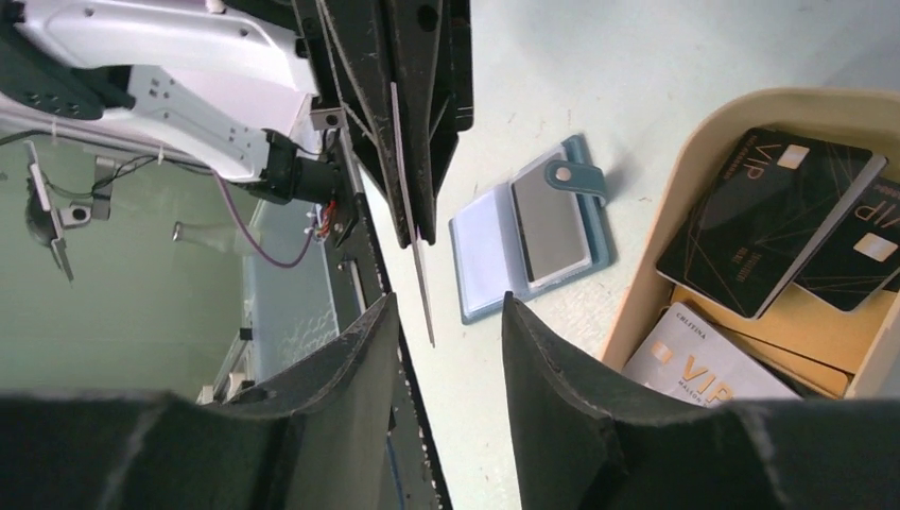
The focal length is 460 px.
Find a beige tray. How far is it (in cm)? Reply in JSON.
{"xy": [851, 117], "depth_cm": 18.6}
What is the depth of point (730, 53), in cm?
25.7
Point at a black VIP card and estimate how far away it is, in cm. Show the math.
Position in the image: (745, 236)
Edges: (698, 292), (822, 140)
Size in the image = √((822 − 698)² + (292 − 140)²) = 196 px
True size ≈ 8.5 cm
Distance = focal length × true size ÷ size in the image = 460 × 8.5 ÷ 196 = 19.9 cm
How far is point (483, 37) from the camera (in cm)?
45.1
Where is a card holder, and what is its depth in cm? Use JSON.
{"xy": [530, 243], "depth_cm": 34.9}
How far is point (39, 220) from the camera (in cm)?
75.6
